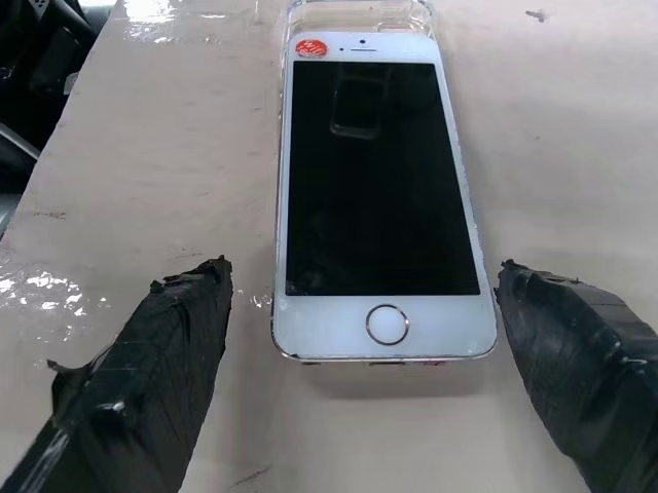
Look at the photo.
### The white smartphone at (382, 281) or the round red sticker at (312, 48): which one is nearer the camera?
The white smartphone.

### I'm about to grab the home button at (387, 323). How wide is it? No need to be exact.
Roughly 1 cm.

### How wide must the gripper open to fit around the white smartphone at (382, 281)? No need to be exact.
Roughly 5 cm.

